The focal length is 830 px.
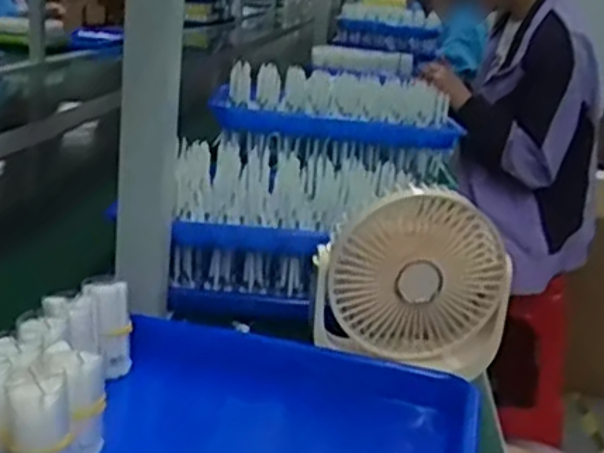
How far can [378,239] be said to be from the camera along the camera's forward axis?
0.736 meters

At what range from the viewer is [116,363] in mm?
628

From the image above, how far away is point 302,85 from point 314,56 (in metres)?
1.065

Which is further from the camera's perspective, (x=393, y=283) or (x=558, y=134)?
(x=558, y=134)

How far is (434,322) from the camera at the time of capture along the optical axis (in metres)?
0.703

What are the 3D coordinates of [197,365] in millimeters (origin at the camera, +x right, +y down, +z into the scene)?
(-92, 122, 727)

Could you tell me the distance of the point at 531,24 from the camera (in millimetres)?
1340

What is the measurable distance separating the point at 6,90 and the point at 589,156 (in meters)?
1.970

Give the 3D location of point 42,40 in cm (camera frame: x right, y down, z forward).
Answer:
(-73.7, -53.1, 233.6)

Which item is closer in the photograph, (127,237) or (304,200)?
(127,237)

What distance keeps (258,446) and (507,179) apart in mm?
997

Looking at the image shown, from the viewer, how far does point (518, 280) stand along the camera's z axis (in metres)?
1.734

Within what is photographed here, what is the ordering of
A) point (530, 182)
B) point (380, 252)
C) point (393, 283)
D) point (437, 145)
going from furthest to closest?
point (530, 182)
point (437, 145)
point (380, 252)
point (393, 283)

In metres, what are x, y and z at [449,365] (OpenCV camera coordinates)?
(0.126, 0.118, 0.709)

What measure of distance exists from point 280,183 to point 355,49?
1217 millimetres

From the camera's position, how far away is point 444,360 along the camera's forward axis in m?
0.711

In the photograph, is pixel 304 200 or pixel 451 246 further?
pixel 304 200

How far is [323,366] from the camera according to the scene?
669 mm

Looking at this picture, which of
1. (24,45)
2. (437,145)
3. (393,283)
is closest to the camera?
(393,283)

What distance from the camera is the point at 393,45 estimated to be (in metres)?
2.015

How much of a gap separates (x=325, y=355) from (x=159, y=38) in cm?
28.3

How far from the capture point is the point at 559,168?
58.50 inches

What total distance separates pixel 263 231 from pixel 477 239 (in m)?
0.198
